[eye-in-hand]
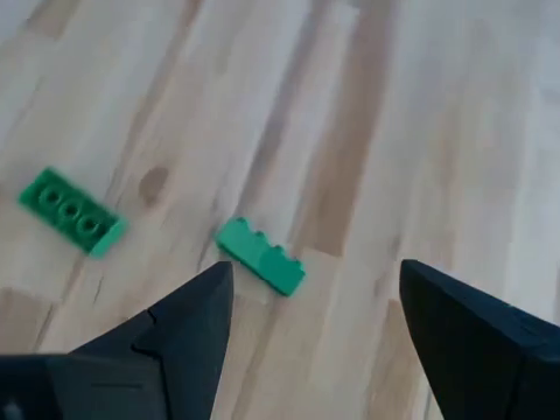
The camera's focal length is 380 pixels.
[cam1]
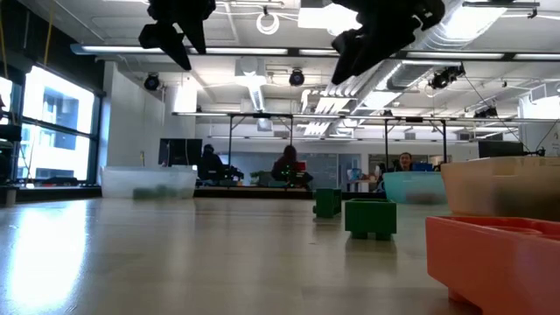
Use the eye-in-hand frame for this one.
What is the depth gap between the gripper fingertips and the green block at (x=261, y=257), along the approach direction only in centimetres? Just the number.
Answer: 14.0
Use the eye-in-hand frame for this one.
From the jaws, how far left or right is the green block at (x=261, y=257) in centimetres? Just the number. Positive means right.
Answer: -2.7
